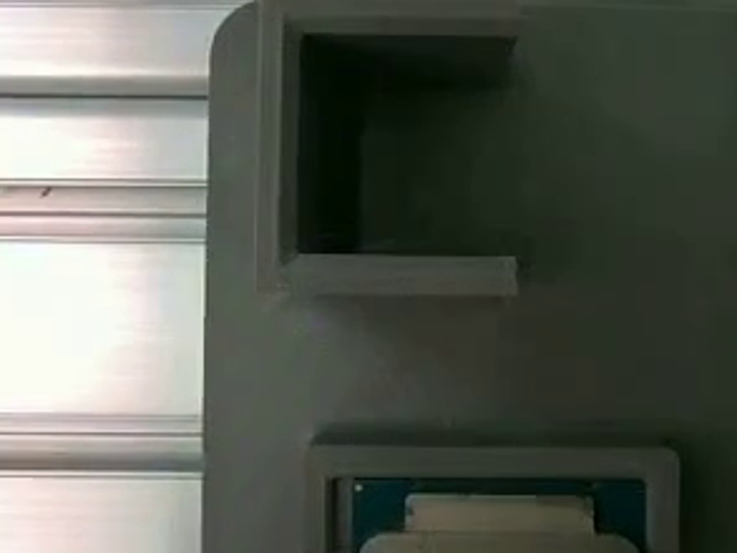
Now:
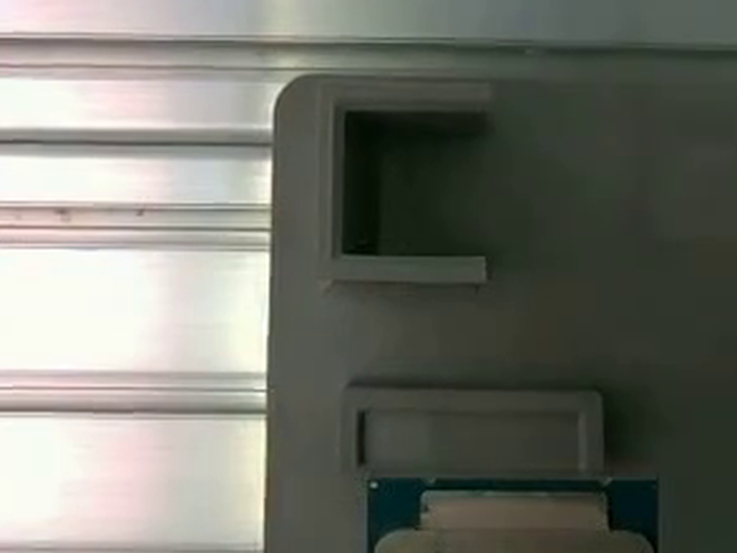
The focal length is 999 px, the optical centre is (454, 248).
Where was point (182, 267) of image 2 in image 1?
[95, 269]
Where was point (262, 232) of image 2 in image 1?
[199, 220]
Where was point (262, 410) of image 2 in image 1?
[199, 469]
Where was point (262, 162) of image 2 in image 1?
[199, 121]
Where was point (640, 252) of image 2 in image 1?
[727, 248]
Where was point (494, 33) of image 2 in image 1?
out of view
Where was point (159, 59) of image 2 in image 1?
out of view
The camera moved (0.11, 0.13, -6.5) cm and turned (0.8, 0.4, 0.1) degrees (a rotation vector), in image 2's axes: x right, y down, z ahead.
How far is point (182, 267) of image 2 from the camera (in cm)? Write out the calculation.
In image 1: (95, 269)
Lens distortion: small
With the camera's turn undone = (95, 269) rotated by (-0.8, -0.4, -0.1) degrees = (87, 284)
Parallax in x = 87 − 182 = -95 px
Pixels from centre = 87 − 454 = -367 px
Depth = (focal length × move right − pixels from centre × move ahead) / parallax = (999 × 0.11 − (-367) × (-6.5)) / (-95) = (109.89 − 2385.5) / (-95) = -2275.61 / (-95) = 24.0 cm
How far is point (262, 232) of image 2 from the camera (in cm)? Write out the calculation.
In image 1: (199, 220)
Lens distortion: small
With the camera's turn undone = (199, 220) rotated by (-0.8, -0.4, -0.1) degrees = (192, 234)
Parallax in x = 192 − 262 = -70 px
Pixels from centre = 192 − 454 = -262 px
Depth = (focal length × move right − pixels from centre × move ahead) / parallax = (999 × 0.11 − (-262) × (-6.5)) / (-70) = (109.89 − 1703) / (-70) = -1593.11 / (-70) = 22.8 cm
